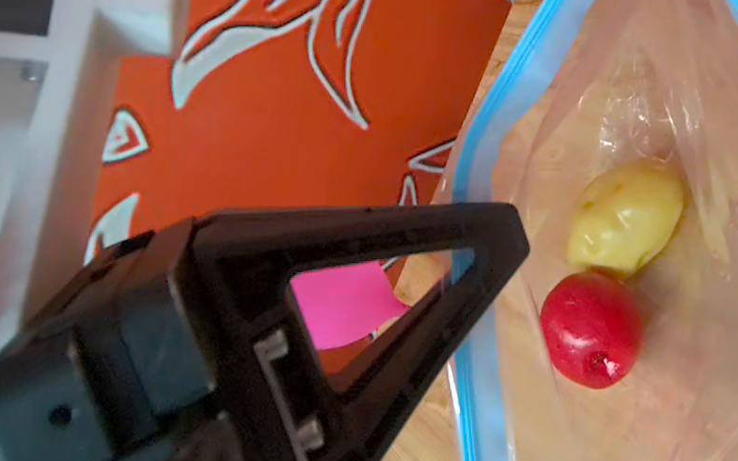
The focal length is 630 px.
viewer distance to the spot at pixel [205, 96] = 587 millimeters.
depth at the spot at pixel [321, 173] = 651 millimeters.
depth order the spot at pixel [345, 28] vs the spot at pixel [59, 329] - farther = The spot at pixel [345, 28].
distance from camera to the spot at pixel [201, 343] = 127 millimeters.
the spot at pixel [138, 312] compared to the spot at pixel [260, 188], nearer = The spot at pixel [138, 312].
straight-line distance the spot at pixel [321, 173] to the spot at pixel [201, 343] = 529 millimeters.
